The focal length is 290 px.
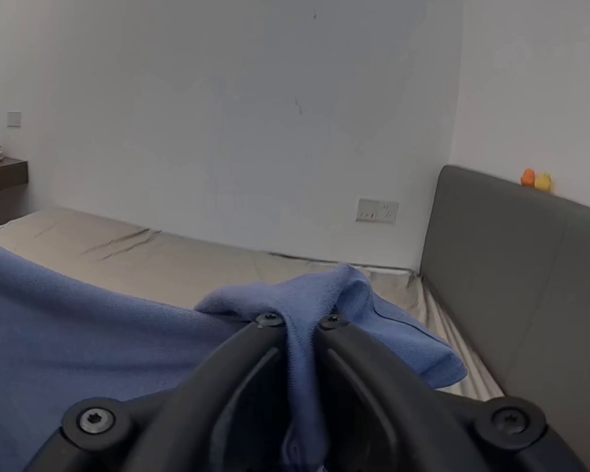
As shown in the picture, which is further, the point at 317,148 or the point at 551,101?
the point at 317,148

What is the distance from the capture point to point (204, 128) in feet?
3.414

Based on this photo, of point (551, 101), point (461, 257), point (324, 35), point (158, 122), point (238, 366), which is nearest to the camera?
point (238, 366)

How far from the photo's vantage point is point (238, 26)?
876 mm

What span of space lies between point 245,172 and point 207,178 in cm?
16.1

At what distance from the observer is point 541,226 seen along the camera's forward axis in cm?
45.5

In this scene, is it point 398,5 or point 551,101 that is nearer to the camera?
point 551,101

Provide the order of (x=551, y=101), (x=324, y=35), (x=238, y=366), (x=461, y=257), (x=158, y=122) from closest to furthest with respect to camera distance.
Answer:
(x=238, y=366) < (x=551, y=101) < (x=461, y=257) < (x=324, y=35) < (x=158, y=122)

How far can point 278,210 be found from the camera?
1169 mm

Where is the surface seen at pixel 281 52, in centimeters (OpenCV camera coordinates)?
(-5.4, -66.5, 91.8)

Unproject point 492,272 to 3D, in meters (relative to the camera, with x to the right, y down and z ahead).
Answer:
(0.488, 0.113, 0.620)

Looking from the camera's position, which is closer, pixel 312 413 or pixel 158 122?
pixel 312 413

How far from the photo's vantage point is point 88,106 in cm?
99.7

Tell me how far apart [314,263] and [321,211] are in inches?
8.32

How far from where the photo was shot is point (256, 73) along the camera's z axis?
0.952m

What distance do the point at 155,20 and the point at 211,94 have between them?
0.418 meters

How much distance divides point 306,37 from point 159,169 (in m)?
0.794

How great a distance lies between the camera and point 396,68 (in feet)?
3.038

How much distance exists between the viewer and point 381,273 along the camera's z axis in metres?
1.065

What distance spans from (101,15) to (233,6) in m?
0.638

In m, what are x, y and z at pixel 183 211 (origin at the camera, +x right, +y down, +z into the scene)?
(-0.475, -0.093, 1.180)

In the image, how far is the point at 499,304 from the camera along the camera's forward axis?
0.578m

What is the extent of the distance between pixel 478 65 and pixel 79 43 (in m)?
1.659
